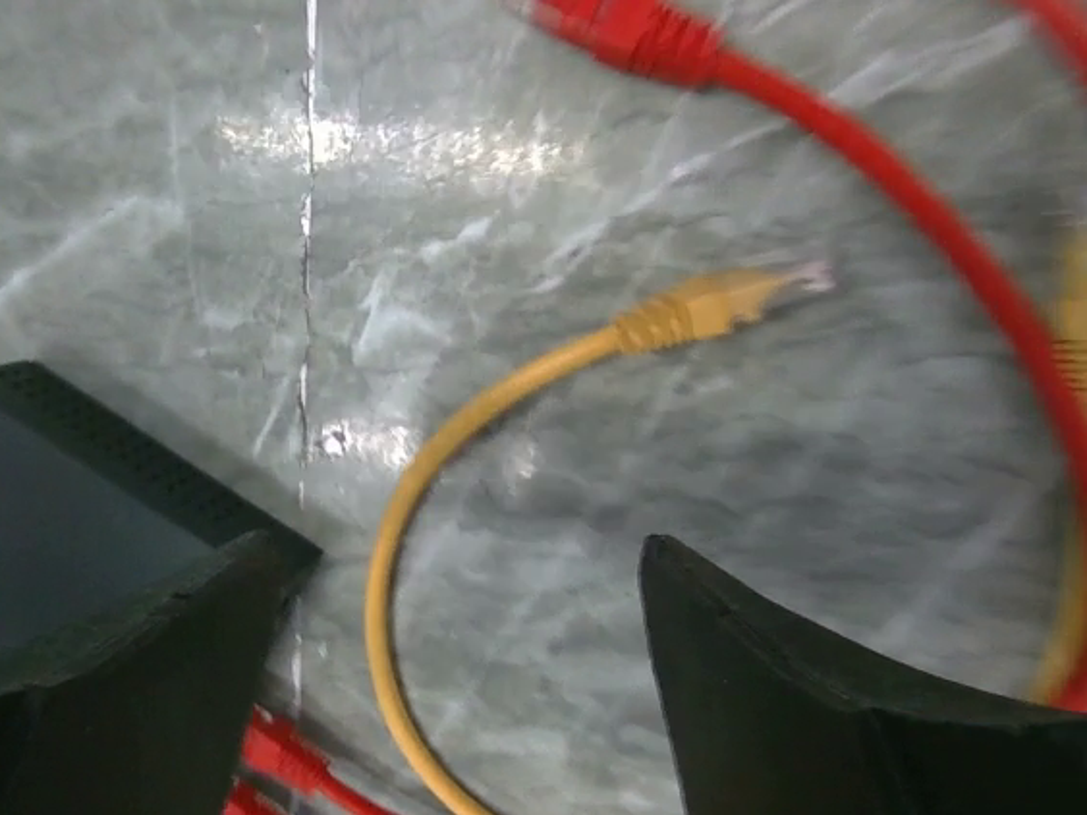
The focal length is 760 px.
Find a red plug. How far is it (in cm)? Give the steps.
Pixel: (278, 754)
Edges: (276, 780), (297, 730)
Span in the image = √((297 − 276)² + (780 − 730)²) = 54 px
Actual span ≈ 1.5 cm
Distance from the camera = focal length × actual span ÷ span in the image = 760 × 1.5 ÷ 54 = 21.1 cm
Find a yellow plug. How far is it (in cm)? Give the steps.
Pixel: (711, 304)
Edges: (617, 337), (827, 267)
Span in the image = √((827 − 617)² + (337 − 267)²) = 221 px
Actual span ≈ 4.6 cm
Distance from the camera = focal length × actual span ÷ span in the image = 760 × 4.6 ÷ 221 = 15.8 cm
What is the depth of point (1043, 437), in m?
0.156
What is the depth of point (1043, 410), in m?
0.154
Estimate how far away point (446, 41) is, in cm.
16.1
